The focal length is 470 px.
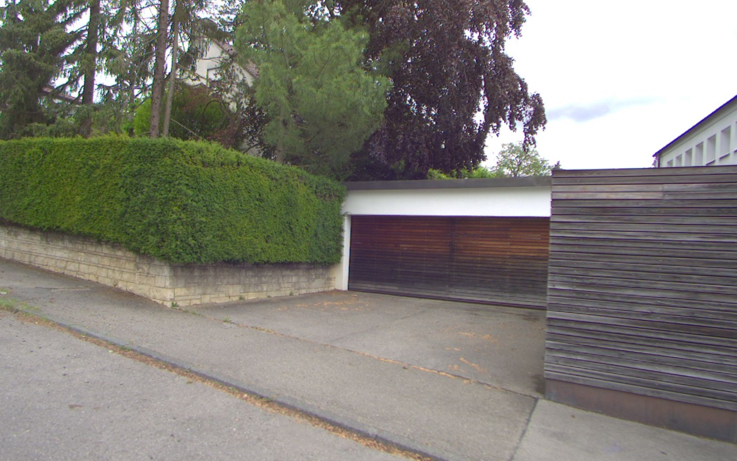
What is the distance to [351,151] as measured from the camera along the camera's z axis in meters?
11.9

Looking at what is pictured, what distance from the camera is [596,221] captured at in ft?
16.0

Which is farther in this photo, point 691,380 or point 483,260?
point 483,260

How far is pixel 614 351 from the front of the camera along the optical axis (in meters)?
4.73

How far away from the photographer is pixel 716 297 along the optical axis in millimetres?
4416

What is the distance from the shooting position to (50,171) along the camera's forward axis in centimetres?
826

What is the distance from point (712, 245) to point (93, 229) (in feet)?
28.0

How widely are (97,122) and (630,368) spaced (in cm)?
1167

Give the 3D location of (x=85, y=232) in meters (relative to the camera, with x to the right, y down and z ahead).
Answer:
(-4.98, 0.03, 8.01)

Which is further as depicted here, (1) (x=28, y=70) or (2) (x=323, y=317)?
(1) (x=28, y=70)

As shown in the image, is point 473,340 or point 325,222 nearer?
point 473,340

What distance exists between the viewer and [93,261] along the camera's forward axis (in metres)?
8.32

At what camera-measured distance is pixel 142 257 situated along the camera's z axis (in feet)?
25.1

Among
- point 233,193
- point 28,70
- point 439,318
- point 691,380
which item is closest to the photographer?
point 691,380

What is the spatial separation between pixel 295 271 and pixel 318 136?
3.24 metres

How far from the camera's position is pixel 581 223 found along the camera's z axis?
4916 mm

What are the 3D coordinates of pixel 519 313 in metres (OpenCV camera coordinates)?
(3.09, 1.65, 9.96)

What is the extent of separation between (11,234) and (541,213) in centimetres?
1128

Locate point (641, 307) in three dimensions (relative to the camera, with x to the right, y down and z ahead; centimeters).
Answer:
(257, 70, 466)

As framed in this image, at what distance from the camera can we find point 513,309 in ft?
34.3

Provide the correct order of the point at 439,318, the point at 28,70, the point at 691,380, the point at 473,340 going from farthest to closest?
the point at 28,70 → the point at 439,318 → the point at 473,340 → the point at 691,380

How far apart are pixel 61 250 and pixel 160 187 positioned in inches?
132

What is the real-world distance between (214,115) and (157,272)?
16.9m
